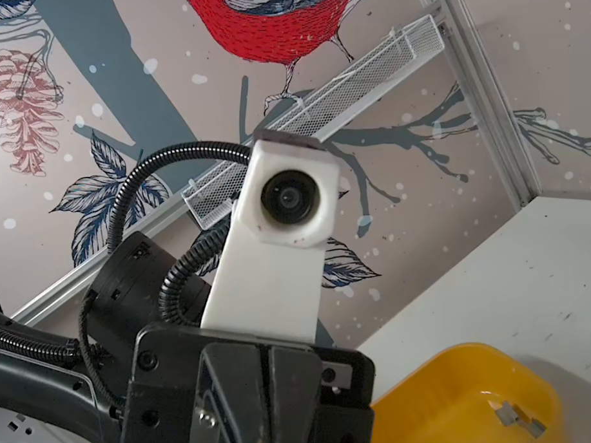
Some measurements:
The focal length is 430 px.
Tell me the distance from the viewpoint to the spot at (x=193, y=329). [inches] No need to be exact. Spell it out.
six inches
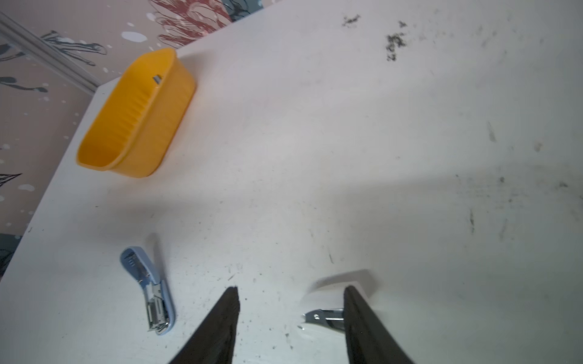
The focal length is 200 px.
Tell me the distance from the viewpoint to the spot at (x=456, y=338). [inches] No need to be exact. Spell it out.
six inches
